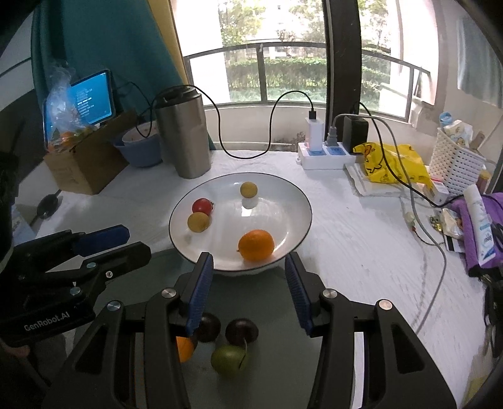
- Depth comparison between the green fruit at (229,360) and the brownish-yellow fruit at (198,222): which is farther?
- The brownish-yellow fruit
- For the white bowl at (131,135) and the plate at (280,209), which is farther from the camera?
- The white bowl
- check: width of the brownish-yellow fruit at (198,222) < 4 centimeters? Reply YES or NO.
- YES
